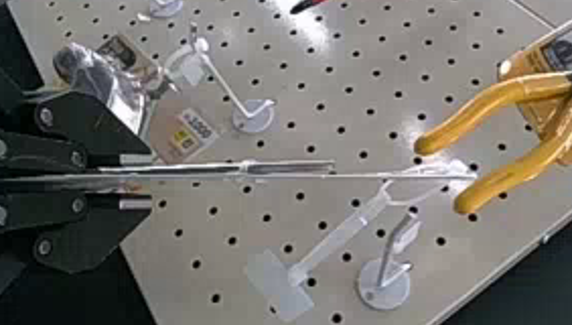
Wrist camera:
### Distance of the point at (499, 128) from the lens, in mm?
That's 335 millimeters.

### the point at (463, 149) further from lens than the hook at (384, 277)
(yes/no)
Yes.

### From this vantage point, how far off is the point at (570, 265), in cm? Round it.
30 centimeters.

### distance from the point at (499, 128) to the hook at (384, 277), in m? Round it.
0.17 meters or so.

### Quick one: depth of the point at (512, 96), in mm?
Somewhere near 232 millimeters.

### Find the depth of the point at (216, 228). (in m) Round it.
About 0.33 meters from the camera.

